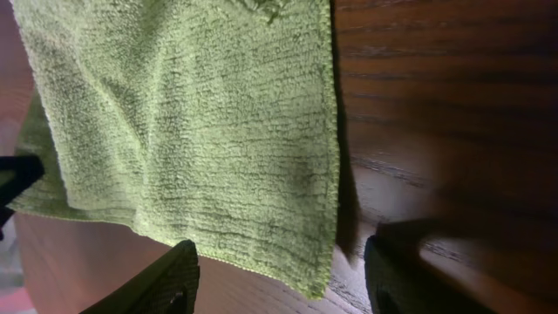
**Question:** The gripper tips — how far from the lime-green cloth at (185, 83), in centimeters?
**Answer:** 9.9

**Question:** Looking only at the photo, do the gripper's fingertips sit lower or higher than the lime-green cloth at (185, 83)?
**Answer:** lower

